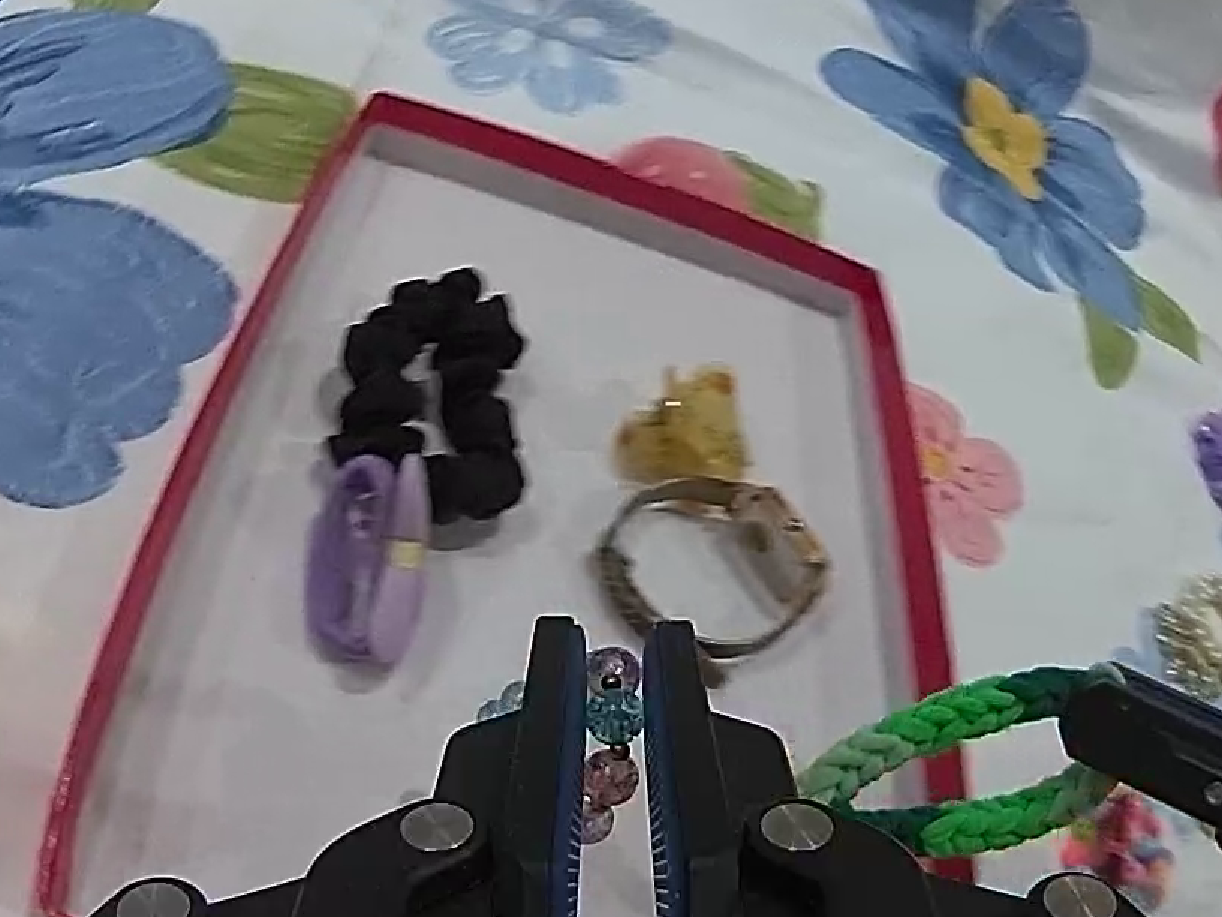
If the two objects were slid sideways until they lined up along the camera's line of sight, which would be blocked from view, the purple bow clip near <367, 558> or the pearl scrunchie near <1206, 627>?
The pearl scrunchie
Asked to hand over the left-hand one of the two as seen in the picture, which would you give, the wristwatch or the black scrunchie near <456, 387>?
The black scrunchie
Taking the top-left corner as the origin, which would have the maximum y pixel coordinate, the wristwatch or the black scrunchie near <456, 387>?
The wristwatch
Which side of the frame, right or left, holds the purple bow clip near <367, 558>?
Left
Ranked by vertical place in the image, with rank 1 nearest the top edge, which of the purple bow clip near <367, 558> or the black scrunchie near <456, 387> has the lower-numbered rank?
The black scrunchie
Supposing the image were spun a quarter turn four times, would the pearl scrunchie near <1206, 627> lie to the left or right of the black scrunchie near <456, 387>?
Right
